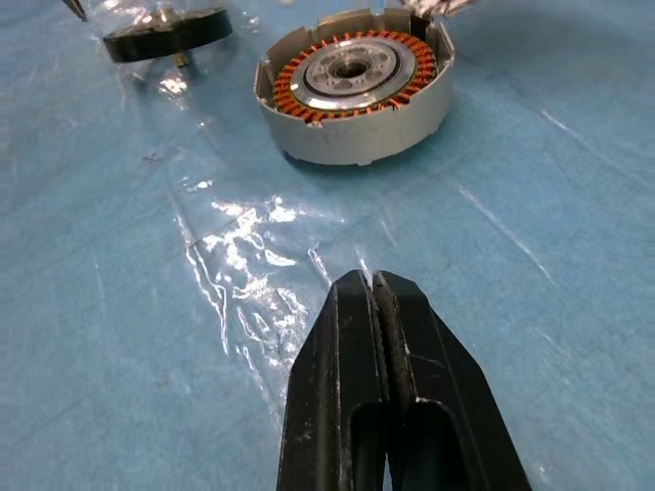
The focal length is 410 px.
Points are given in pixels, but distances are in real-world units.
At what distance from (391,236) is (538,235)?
5.5 cm

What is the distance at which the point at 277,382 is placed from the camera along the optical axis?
140 mm

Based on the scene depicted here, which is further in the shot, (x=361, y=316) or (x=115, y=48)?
(x=115, y=48)

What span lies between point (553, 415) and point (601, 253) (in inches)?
2.42

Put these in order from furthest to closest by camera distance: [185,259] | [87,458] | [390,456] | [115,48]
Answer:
[115,48]
[185,259]
[87,458]
[390,456]

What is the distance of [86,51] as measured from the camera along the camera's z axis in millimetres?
336

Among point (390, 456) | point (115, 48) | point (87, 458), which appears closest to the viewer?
point (390, 456)

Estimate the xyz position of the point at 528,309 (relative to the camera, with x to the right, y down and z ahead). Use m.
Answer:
(0.070, 0.020, 0.137)

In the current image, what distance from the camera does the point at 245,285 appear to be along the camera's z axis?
0.536 ft

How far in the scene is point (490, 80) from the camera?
0.204 meters

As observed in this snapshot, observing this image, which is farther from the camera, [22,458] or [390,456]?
[22,458]

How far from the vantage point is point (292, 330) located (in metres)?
0.147

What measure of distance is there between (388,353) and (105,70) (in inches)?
13.13

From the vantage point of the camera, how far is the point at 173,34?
240mm

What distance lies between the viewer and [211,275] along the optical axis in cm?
17.2

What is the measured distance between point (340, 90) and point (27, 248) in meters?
0.180

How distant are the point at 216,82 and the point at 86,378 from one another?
0.191 m

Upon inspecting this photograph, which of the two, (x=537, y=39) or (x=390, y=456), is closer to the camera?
(x=390, y=456)

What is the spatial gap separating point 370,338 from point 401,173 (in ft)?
0.408

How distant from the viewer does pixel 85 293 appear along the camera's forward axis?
0.185 meters

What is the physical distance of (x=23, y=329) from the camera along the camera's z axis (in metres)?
0.181

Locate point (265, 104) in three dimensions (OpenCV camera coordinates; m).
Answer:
(-0.024, -0.063, 0.177)

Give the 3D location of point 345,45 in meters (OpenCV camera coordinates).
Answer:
(0.012, -0.101, 0.199)
